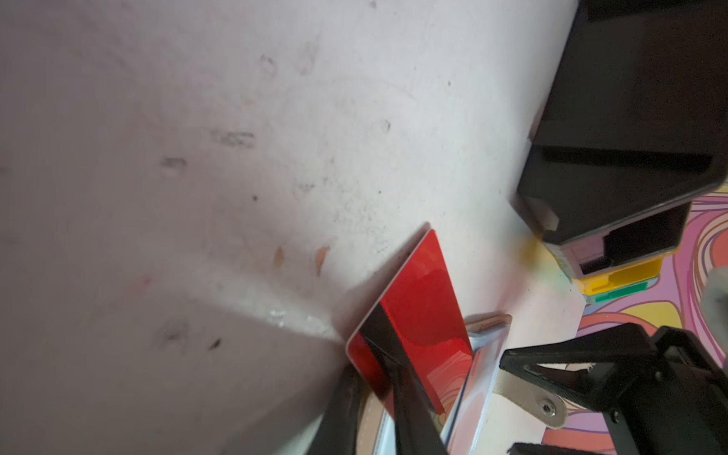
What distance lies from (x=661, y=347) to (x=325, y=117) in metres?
0.23

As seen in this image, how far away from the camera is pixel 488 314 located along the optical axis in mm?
182

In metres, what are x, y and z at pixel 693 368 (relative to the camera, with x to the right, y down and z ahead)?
(0.172, 0.069, 0.138)

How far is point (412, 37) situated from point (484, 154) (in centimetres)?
6.4

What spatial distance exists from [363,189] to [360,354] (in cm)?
5.0

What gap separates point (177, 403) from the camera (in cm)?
6.0

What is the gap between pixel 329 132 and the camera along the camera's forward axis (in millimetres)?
68

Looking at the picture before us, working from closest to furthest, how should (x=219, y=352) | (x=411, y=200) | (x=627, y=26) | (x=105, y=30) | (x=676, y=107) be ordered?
(x=105, y=30) → (x=219, y=352) → (x=411, y=200) → (x=676, y=107) → (x=627, y=26)

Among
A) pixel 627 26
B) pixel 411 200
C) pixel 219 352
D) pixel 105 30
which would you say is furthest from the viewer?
pixel 627 26

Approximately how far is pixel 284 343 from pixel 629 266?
257 millimetres

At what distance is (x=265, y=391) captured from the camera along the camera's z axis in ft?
0.24

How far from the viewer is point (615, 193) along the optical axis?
12.8 cm

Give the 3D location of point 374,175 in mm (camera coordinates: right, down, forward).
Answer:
(3, -14, 81)

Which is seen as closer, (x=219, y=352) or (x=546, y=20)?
(x=219, y=352)

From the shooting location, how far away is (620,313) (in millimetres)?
644

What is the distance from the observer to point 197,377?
2.44 inches

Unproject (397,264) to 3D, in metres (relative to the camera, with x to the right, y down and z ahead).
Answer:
(0.012, 0.012, 0.100)

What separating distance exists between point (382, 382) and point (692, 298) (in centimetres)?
86.4

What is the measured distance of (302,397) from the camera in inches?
3.33

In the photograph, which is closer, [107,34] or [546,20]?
[107,34]

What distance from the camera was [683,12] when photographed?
0.429 feet

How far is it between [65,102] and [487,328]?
189 mm

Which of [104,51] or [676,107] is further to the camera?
[676,107]
